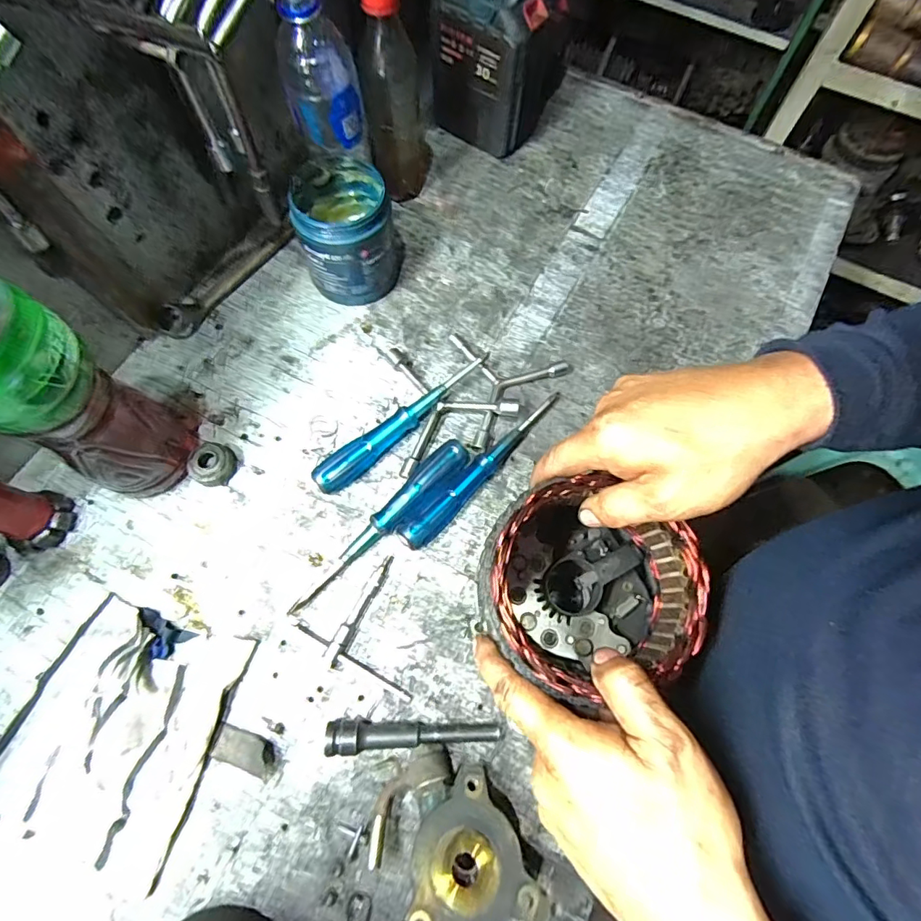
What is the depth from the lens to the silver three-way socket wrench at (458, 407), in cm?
46.5
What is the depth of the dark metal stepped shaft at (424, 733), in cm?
36.7
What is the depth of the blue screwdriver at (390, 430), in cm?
45.2
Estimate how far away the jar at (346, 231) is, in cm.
48.4
